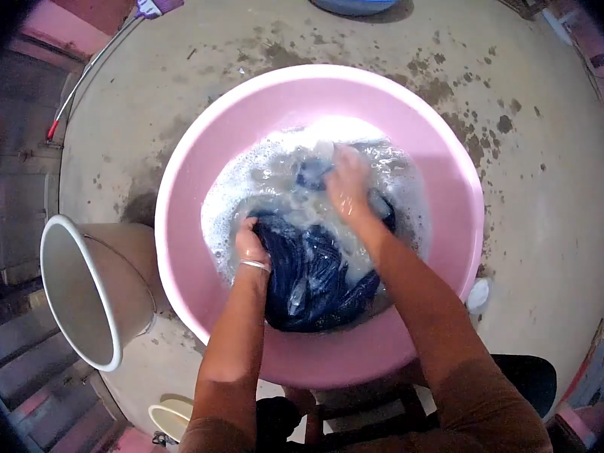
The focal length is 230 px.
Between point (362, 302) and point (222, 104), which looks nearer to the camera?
point (222, 104)

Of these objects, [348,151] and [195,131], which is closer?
[195,131]

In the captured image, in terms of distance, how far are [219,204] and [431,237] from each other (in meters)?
0.446

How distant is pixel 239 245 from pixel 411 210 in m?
0.349

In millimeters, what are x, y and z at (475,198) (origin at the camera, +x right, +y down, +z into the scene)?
(286, -48, 303)

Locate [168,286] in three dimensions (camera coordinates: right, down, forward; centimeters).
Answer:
(-23.8, 10.6, 35.4)

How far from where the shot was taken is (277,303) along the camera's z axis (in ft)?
1.372

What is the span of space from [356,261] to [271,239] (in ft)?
0.601

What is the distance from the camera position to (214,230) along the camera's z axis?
0.465 m

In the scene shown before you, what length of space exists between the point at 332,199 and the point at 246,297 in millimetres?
227

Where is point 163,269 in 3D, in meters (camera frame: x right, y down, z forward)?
(-0.246, 0.075, 0.355)

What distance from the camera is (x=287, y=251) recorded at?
456mm

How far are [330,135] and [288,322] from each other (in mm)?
385

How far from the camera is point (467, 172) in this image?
0.980 ft

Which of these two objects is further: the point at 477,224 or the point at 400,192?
the point at 400,192

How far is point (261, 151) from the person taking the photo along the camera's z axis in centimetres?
47.3

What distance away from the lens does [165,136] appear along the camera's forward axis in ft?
1.831

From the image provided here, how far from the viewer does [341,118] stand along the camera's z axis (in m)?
0.425

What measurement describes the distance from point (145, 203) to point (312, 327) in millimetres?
567

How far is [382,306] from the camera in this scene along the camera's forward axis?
0.476 meters

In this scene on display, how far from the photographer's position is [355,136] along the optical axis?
0.441m
